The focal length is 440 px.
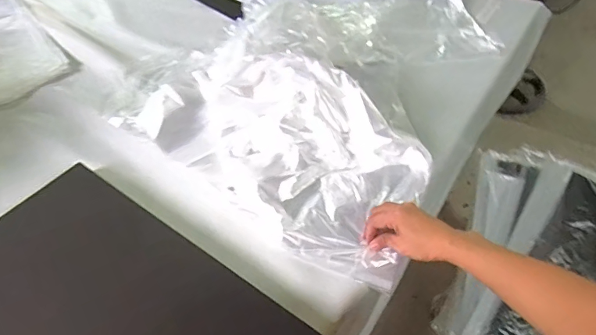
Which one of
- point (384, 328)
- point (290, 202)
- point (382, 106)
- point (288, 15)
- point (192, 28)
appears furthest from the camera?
point (384, 328)

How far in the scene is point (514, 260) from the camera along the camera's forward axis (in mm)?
450

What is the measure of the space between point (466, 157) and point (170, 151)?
0.593 metres

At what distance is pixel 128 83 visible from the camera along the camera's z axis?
82.7 centimetres

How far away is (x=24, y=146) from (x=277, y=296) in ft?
1.683

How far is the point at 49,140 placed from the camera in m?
0.753

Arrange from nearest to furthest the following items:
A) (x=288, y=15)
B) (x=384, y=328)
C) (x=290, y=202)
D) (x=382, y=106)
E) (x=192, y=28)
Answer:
1. (x=290, y=202)
2. (x=382, y=106)
3. (x=288, y=15)
4. (x=192, y=28)
5. (x=384, y=328)

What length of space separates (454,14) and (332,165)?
19.87 inches

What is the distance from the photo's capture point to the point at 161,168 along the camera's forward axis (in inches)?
26.83

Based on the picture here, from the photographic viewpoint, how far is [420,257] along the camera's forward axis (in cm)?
52.8

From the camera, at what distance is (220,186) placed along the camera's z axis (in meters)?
0.656

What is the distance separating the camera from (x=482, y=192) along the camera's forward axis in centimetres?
89.4

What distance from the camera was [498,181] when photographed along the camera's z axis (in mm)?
909

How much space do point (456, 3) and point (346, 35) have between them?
27.2 centimetres

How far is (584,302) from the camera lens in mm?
375

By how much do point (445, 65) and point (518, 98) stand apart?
1309 mm

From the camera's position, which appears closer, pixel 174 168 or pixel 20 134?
pixel 174 168

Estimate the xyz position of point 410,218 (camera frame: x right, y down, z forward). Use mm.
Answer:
(136, 62, 526)

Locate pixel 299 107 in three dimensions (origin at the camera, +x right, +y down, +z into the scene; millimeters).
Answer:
(3, -92, 675)

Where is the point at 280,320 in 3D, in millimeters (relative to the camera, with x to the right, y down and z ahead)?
(-20, 176, 506)

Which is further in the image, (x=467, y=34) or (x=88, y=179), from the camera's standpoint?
(x=467, y=34)

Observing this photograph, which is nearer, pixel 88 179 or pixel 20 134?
pixel 88 179

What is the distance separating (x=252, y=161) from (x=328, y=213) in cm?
14.4
